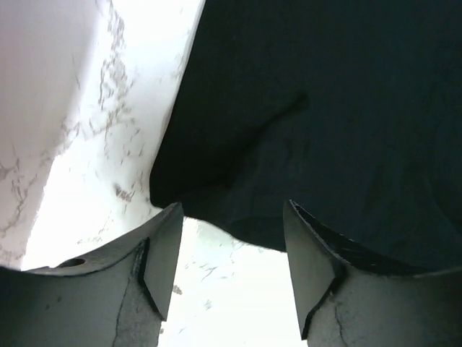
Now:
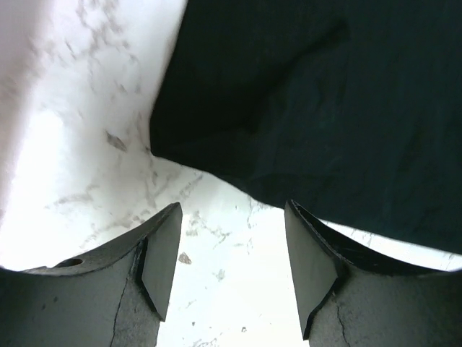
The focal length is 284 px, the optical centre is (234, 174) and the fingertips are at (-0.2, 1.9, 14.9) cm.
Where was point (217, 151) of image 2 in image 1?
[204, 200]
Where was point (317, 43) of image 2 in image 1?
[284, 111]
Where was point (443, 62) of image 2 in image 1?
[395, 119]
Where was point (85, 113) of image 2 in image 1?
[100, 173]
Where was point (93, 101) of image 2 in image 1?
[106, 164]
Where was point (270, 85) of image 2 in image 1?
[245, 146]
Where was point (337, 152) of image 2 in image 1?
[306, 197]
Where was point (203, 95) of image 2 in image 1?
[192, 155]
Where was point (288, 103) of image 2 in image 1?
[261, 160]
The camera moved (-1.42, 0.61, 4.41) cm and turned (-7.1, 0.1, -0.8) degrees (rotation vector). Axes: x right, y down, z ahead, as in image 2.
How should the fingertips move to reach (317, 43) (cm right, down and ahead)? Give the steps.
Match in image 1: (284, 111)
Lens distortion: small
Corrected for the turn = (284, 111) rotated by (7.1, -0.1, 0.8) degrees = (286, 74)
Disparity in x = 286 - 317 = -31 px
Pixels from centre = 286 - 234 = 52 px
Depth = (focal length * move right - pixels from centre * move ahead) / disparity = (284 * (-1.42) - 52 * 4.41) / (-31) = (-403.28 - 229.32) / (-31) = -632.6 / (-31) = 20.4 cm
Right of the camera ~ 6.0 cm
Down from the camera ~ -9.6 cm
Offset = (right, down, depth) - fingertips = (6.0, -9.6, 20.4) - (-0.2, 1.9, 14.9) = (6.2, -11.5, 5.5) cm
Between the fingers? no
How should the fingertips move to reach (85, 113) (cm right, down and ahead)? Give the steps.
Match in image 1: (100, 173)
Lens distortion: small
Corrected for the turn = (100, 173) rotated by (7.1, -0.1, 0.8) degrees = (99, 136)
Disparity in y = 136 - 113 = 23 px
Pixels from centre = 136 - 174 = -38 px
Depth = (focal length * move down - pixels from centre * move ahead) / disparity = (284 * 0.61 - (-38) * 4.41) / 23 = (173.24 - (-167.58)) / 23 = 340.82 / 23 = 14.8 cm
Right of the camera ~ -7.9 cm
Down from the camera ~ -3.3 cm
Offset = (right, down, depth) - fingertips = (-7.9, -3.3, 14.8) - (-0.2, 1.9, 14.9) = (-7.7, -5.2, -0.1) cm
Between the fingers? no
